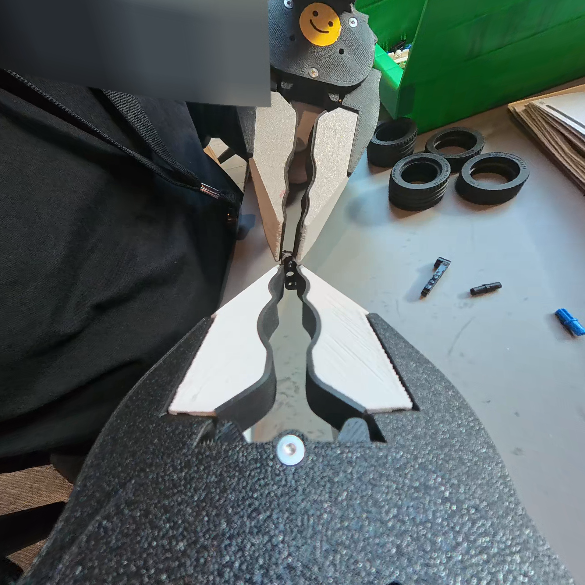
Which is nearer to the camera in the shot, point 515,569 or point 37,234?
point 515,569

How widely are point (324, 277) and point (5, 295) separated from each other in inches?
7.23

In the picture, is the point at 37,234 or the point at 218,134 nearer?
the point at 37,234

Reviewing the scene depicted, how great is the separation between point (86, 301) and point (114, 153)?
9.9cm

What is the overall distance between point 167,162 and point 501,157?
0.249 m

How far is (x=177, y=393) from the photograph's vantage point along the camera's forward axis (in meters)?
0.067

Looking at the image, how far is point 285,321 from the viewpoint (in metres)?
0.187

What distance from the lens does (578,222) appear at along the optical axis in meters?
0.163

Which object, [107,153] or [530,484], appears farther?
[107,153]

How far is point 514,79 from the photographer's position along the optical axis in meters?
0.211

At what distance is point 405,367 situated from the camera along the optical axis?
0.247 feet

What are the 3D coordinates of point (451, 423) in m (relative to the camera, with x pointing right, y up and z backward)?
(0.039, -0.032, -0.060)

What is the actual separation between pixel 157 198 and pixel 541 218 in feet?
0.905

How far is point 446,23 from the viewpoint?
16.8cm

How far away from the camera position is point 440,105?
0.722ft

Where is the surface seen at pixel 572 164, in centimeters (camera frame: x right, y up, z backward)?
(19.9, 9.1, -17.5)

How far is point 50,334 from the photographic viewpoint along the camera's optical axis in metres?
0.137
